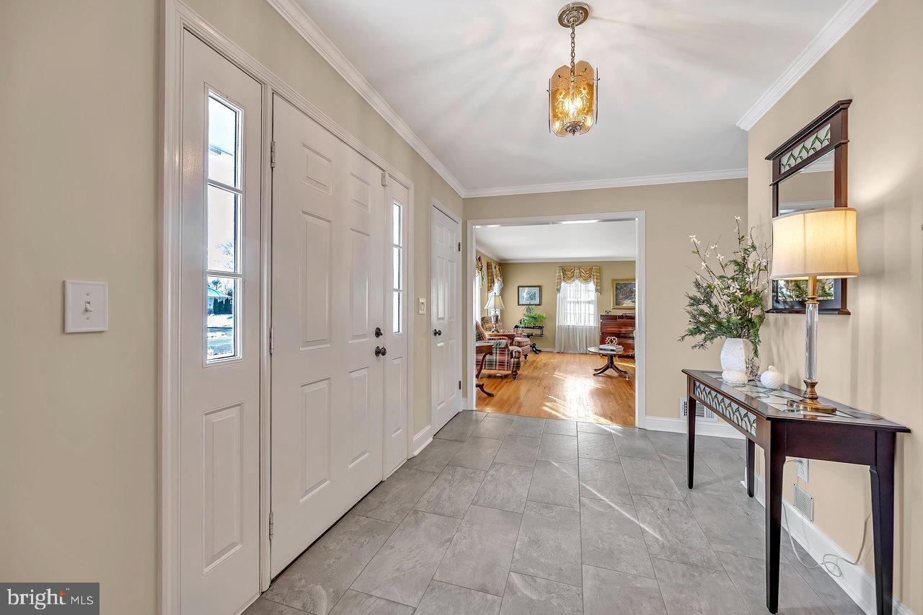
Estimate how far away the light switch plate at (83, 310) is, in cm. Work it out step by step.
Endpoints: (85, 281), (85, 333)
Actual size ≈ 13.1 cm
Apparent size = 333 − 281 = 52 px
Focal length ≈ 360 px
Depth = focal length × actual size ÷ apparent size = 360 × 13.1 ÷ 52 = 90.7 cm
